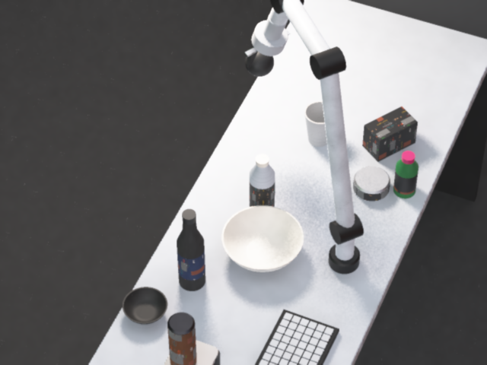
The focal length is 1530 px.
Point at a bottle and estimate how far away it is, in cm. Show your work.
Pixel: (405, 176)
Endpoints: (395, 173), (417, 175)
Size in the image = √((417 - 395)² + (175 - 173)²) = 22 px
True size ≈ 5.2 cm
Depth = focal length · true size / size in the image = 1530 · 5.2 / 22 = 361.6 cm
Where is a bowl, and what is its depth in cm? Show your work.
Pixel: (262, 238)
Endpoints: (222, 238), (303, 238)
Size in the image = 303 - 222 = 81 px
True size ≈ 18.0 cm
Depth = focal length · true size / size in the image = 1530 · 18.0 / 81 = 340.0 cm
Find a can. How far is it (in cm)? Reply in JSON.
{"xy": [371, 183], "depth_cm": 351.8}
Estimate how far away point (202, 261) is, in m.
3.304
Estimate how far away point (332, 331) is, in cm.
327.0
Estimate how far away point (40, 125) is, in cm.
454.1
